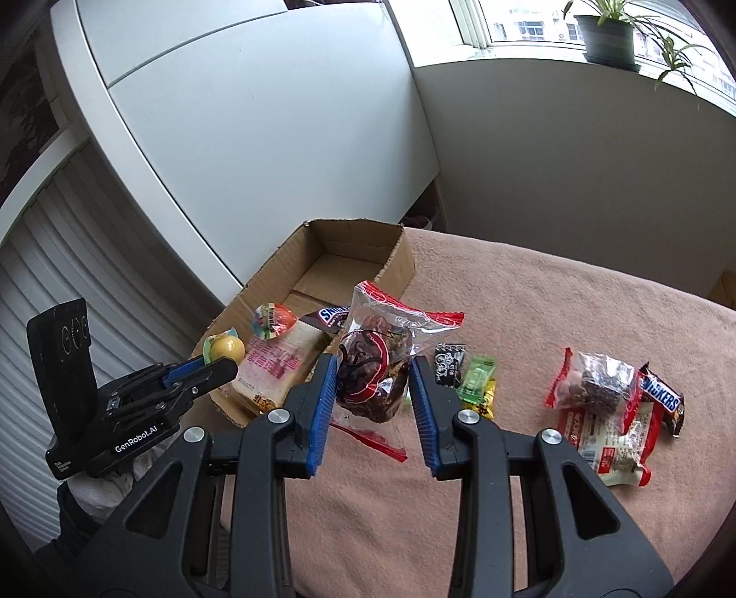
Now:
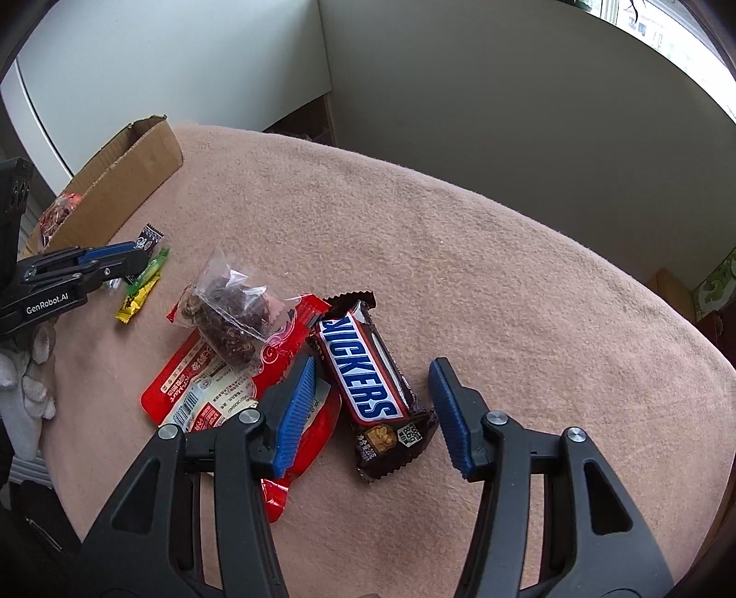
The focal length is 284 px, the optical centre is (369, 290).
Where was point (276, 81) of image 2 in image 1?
[402, 169]
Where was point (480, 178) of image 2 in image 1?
[581, 236]
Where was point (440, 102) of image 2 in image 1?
[545, 175]
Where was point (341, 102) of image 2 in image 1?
[449, 182]
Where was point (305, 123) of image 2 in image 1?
[417, 205]
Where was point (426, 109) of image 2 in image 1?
[532, 183]
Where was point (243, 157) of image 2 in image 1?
[494, 268]
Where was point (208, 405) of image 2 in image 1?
[602, 447]
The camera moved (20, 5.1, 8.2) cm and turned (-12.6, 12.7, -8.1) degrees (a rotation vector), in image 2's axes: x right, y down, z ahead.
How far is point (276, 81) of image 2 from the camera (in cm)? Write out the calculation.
In image 1: (402, 169)
Lens distortion: too large to triangulate
Depth by eye ≈ 47.4 cm
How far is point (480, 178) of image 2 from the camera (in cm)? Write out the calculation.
In image 1: (581, 236)
Lens distortion: too large to triangulate
Depth by eye ≈ 60.5 cm
